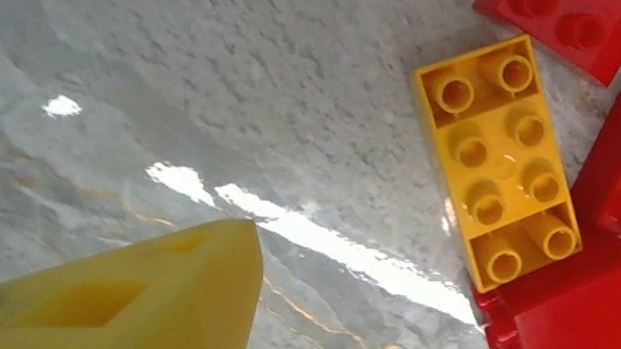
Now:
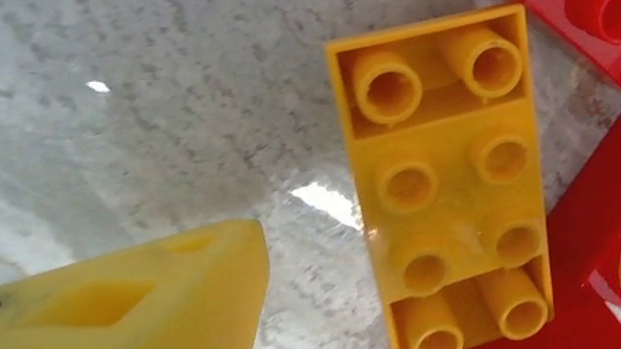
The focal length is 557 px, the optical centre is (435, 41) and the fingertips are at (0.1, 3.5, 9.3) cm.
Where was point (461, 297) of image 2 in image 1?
[516, 235]
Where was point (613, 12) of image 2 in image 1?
[583, 31]
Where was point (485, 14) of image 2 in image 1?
[506, 43]
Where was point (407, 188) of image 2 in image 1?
[472, 156]
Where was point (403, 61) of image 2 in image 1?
[460, 74]
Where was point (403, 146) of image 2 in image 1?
[467, 127]
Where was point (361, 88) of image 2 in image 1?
[438, 92]
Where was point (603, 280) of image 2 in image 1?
[613, 219]
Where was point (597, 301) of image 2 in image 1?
[611, 235]
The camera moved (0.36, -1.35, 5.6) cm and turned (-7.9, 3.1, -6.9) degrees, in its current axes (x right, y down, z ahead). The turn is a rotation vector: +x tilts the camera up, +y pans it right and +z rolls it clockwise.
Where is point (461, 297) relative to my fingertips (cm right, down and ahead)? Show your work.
In image 1: (516, 235)
Lens distortion: small
Corrected for the turn = (516, 235) rotated by (7.9, -3.1, 6.9) degrees = (465, 158)
Disparity in y = 158 - 297 = -139 px
Pixels from centre = 158 - 41 = 117 px
Depth = (focal length * move down - pixels from centre * move ahead) / disparity = (557 * (-1.35) - 117 * 5.6) / (-139) = (-751.95 - 655.2) / (-139) = -1407.15 / (-139) = 10.1 cm
Right of the camera = (x - centre x) * depth / focal length = (461 - 435) * 10.1 / 557 = 0.5 cm
Down from the camera = (y - centre y) * depth / focal length = (297 - 41) * 10.1 / 557 = 4.6 cm
From the fingertips = (right, down, depth) - fingertips = (0.5, 4.6, 10.1) - (0.1, 3.5, 9.3) = (0.4, 1.1, 0.8) cm
Between the fingers? maybe
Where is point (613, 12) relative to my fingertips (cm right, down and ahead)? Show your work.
In image 1: (583, 31)
Lens distortion: small
Corrected for the turn = (583, 31) rotated by (7.9, -3.1, 6.9) degrees = (557, -30)
Disparity in x = 557 - 613 = -56 px
Pixels from centre = 557 - 435 = 122 px
Depth = (focal length * move right - pixels from centre * move ahead) / disparity = (557 * 0.36 - 122 * 5.6) / (-56) = (200.52 - 683.2) / (-56) = -482.68 / (-56) = 8.6 cm
Right of the camera = (x - centre x) * depth / focal length = (613 - 435) * 8.6 / 557 = 2.7 cm
Down from the camera = (y - centre y) * depth / focal length = (12 - 41) * 8.6 / 557 = -0.4 cm
From the fingertips = (right, down, depth) - fingertips = (2.7, -0.4, 8.6) - (0.1, 3.5, 9.3) = (2.6, -3.9, -0.7) cm
Between the fingers? no
